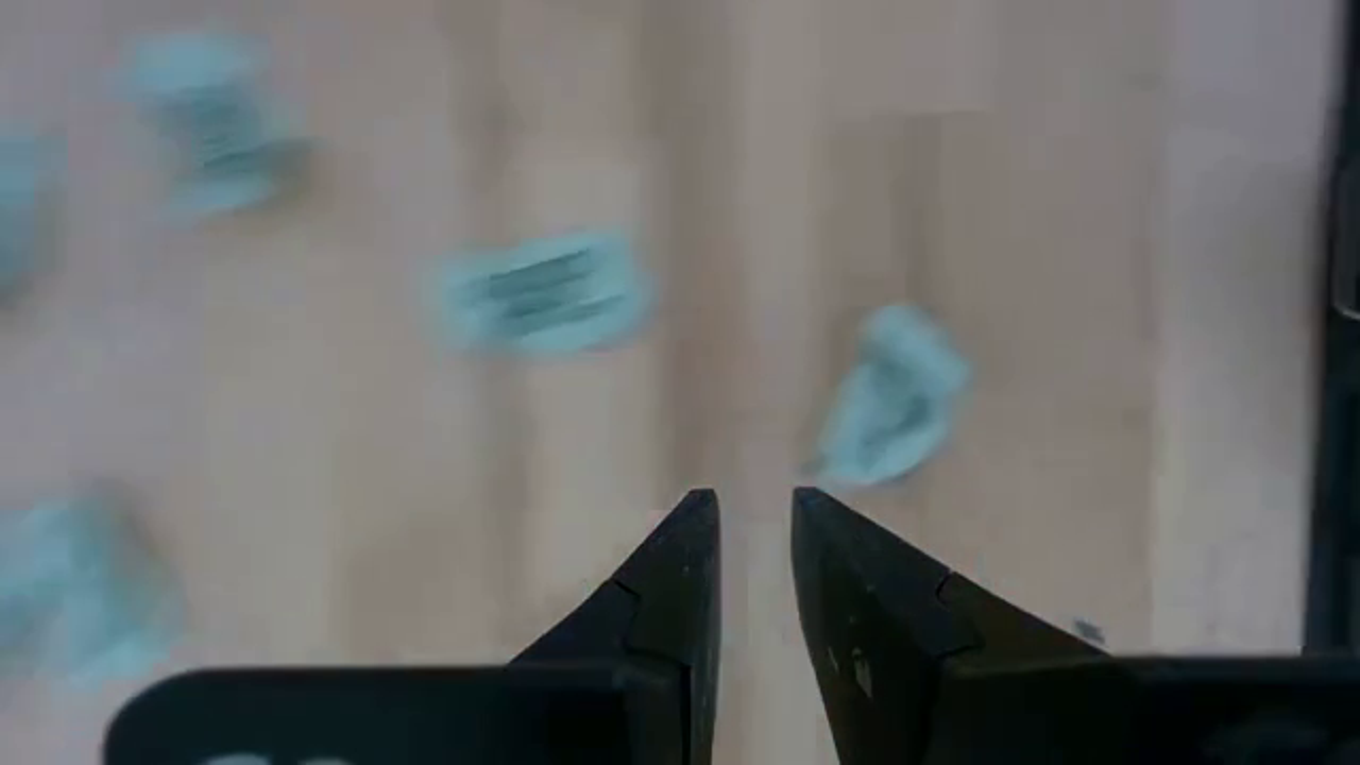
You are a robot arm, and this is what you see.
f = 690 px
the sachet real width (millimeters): 33
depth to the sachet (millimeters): 191
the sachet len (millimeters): 50
